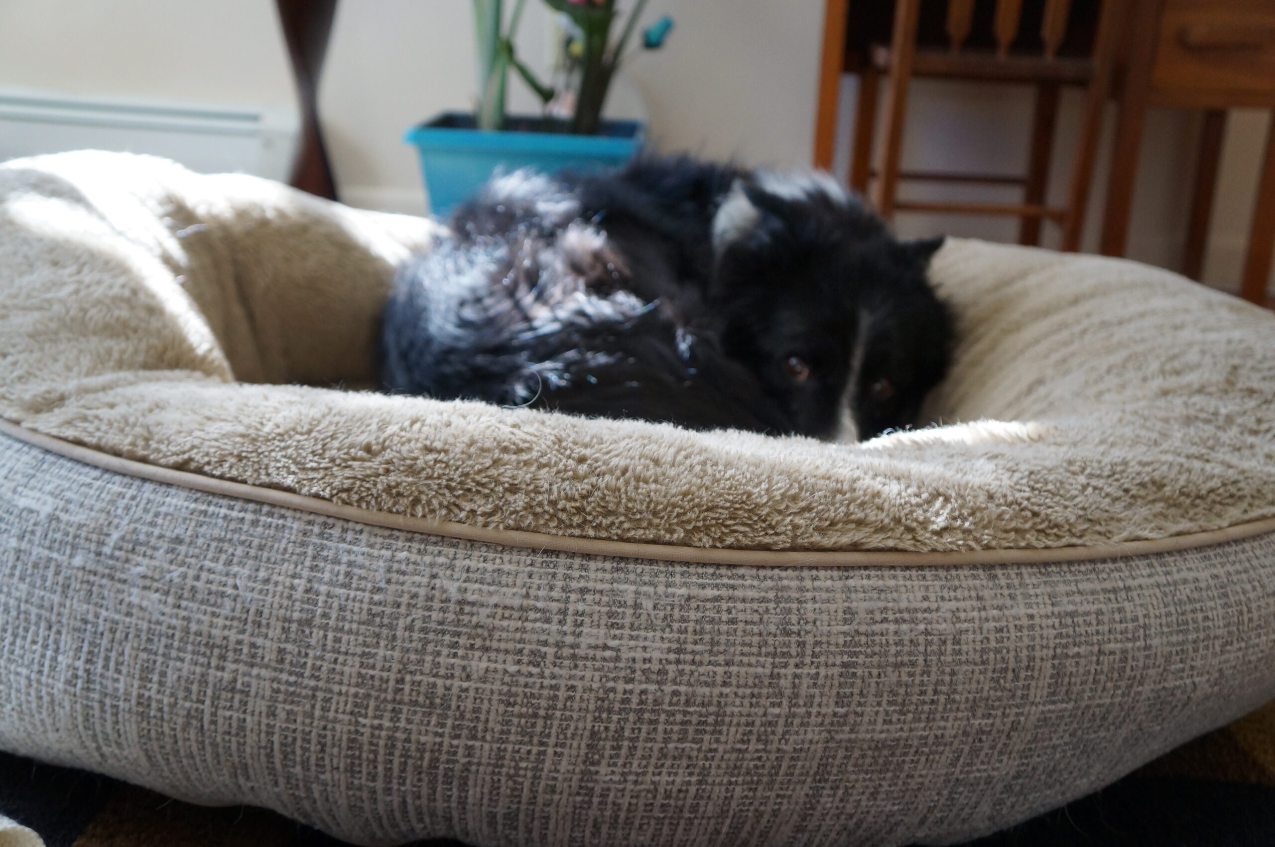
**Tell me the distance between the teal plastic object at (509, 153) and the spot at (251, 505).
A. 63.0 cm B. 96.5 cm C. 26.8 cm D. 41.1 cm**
B

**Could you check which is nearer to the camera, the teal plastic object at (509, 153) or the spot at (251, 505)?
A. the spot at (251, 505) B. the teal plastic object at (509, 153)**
A

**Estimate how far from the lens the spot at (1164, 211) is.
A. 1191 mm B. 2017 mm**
B

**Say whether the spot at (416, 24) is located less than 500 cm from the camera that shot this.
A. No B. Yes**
B

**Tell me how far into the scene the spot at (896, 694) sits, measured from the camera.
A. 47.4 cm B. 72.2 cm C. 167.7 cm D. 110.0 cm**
B

